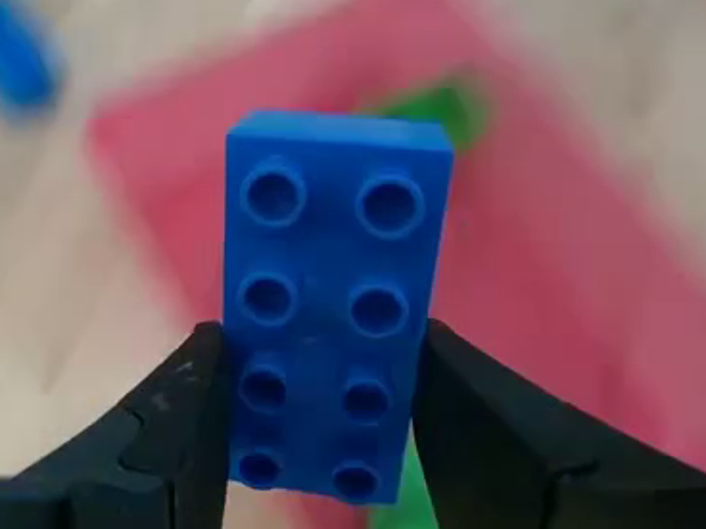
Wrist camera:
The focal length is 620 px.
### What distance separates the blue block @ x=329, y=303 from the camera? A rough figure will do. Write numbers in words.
Ten centimetres.

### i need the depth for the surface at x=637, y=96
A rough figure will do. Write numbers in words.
Thirty-seven centimetres.

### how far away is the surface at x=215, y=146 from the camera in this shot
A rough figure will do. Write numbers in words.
Thirty-one centimetres.

